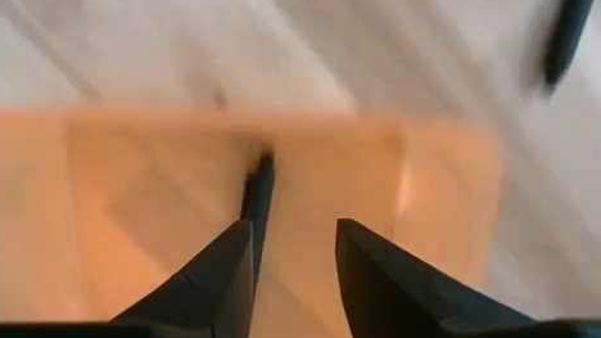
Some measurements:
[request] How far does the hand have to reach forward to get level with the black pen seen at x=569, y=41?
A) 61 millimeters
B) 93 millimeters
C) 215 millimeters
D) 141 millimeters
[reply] B)
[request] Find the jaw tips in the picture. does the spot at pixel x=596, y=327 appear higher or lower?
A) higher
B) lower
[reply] B)
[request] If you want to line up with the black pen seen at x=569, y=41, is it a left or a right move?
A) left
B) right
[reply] B)
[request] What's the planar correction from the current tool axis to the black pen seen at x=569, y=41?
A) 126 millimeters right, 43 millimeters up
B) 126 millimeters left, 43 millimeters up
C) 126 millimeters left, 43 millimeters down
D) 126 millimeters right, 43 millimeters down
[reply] A)
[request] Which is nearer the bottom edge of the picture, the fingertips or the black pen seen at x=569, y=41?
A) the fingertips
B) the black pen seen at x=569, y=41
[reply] A)
